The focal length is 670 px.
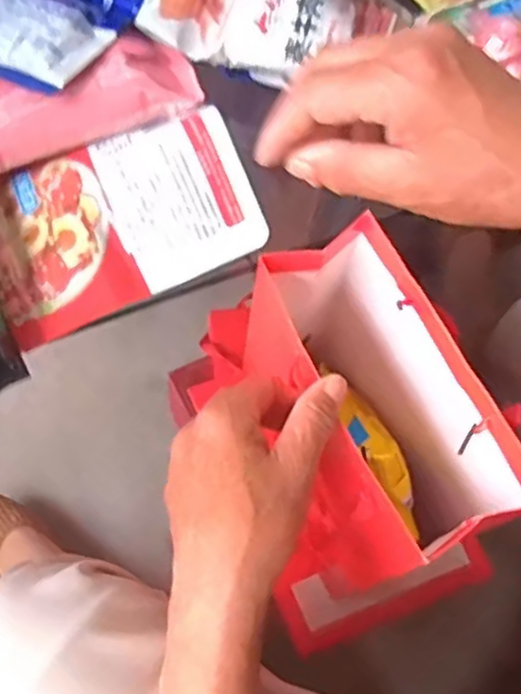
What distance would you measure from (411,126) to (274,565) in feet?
0.62

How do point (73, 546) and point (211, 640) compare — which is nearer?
point (211, 640)

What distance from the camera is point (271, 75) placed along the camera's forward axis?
437 millimetres

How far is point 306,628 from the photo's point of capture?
54.4 centimetres

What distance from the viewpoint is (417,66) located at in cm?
27.9

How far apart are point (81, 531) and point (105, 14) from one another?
1.798ft

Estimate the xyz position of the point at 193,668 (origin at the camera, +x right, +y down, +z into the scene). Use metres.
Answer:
(-0.028, 0.133, 0.260)

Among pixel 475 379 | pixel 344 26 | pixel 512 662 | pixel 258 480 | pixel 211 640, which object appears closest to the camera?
pixel 211 640

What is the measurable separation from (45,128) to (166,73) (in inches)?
3.20

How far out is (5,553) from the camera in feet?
2.30

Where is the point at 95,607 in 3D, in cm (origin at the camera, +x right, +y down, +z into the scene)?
(-7.8, 12.3, 29.7)

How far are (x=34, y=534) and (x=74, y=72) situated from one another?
1.663 feet

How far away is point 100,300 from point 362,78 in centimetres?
16.6

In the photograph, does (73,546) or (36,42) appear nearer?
(36,42)

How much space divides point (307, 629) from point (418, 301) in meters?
0.31

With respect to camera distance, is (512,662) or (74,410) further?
(74,410)

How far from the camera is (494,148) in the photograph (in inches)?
11.11

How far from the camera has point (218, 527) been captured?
0.946 ft

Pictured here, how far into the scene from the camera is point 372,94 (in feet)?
0.95

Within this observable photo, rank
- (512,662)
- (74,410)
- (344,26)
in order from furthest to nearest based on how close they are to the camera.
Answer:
(74,410), (512,662), (344,26)

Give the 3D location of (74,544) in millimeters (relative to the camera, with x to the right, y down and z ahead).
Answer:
(-218, 231, 747)

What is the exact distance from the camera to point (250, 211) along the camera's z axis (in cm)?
37.3

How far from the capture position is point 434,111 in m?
0.28
